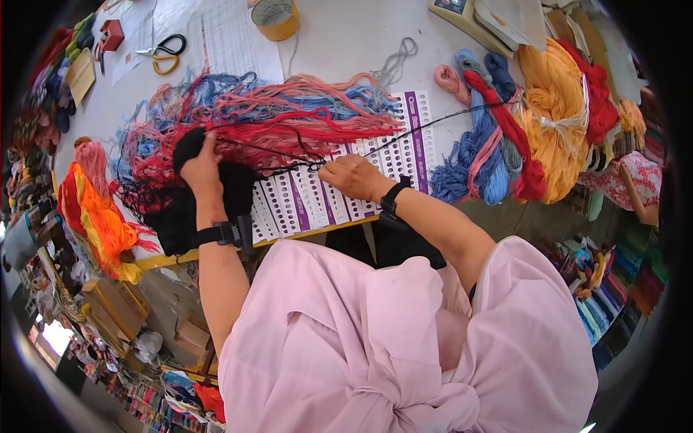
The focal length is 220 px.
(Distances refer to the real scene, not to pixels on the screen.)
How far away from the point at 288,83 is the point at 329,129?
0.433 feet

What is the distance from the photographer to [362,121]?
411mm

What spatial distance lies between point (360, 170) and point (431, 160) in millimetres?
180

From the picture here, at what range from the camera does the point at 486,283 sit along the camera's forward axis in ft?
0.553

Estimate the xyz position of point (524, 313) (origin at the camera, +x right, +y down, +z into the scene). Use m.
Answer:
(0.146, 0.075, 0.117)

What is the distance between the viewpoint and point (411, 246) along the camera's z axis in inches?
19.51

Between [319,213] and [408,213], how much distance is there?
8.36 inches

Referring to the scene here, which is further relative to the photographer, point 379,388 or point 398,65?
point 398,65

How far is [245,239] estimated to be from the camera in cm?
35.6

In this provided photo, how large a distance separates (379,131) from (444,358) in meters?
0.410

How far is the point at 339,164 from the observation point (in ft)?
1.407

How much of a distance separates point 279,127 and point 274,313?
0.331m

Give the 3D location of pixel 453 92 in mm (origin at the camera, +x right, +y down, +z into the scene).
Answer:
(247, -274, 377)

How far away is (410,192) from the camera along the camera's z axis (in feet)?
1.225

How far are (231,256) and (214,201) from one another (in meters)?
0.089

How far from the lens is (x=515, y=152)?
1.320 feet

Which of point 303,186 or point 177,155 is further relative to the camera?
point 303,186

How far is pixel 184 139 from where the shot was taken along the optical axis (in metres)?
0.285

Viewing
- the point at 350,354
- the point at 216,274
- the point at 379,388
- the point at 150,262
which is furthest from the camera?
the point at 150,262

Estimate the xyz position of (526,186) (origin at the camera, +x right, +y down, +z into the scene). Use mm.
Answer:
(548, -93, 472)

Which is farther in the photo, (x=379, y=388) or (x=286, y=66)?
(x=286, y=66)

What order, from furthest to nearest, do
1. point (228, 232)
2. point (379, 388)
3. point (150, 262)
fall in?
point (150, 262) → point (228, 232) → point (379, 388)

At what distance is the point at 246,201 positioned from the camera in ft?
1.510
